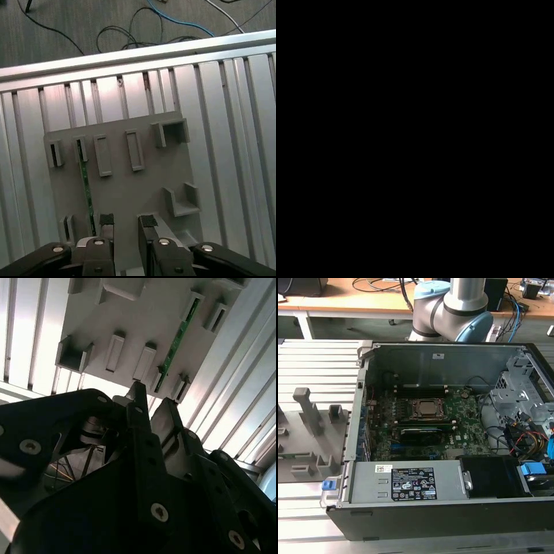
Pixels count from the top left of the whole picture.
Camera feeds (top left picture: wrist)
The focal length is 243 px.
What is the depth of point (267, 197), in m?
0.37
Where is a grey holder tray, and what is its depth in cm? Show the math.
Position in the image: (152, 187)
Edges: (54, 206), (192, 183)
Size in pixels = √((192 - 54)² + (206 - 183)²) = 140 px
Actual size ≈ 20.5 cm
Depth = focal length · actual size / size in pixels = 243 · 20.5 / 140 = 35.6 cm
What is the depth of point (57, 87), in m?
0.36
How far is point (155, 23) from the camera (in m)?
1.23
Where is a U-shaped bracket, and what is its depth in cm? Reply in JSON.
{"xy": [181, 198], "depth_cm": 35.5}
